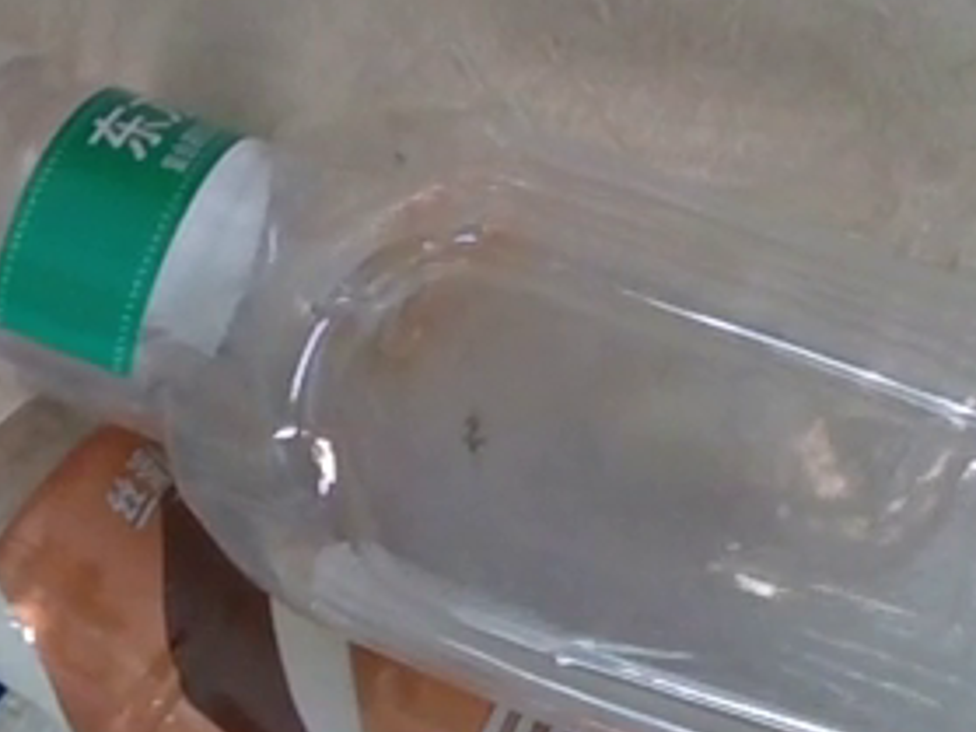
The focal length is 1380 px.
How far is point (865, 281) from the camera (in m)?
0.139
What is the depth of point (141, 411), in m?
0.157
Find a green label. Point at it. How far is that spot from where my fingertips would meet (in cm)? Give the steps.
Where the fingertips would meet: at (316, 685), depth ~ 9.4 cm
Green label: at (117, 180), depth ~ 15.6 cm
Ahead = object depth - fingertip depth = 15.6 - 9.4 = 6.2 cm
Right of the fingertips ~ -2.2 cm
Down from the fingertips ~ -3.5 cm
Straight-line distance = sqrt(ahead**2 + right**2 + down**2) = sqrt(6.2**2 + (-2.2)**2 + (-3.5)**2) = 7.5 cm
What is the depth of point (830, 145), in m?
0.186
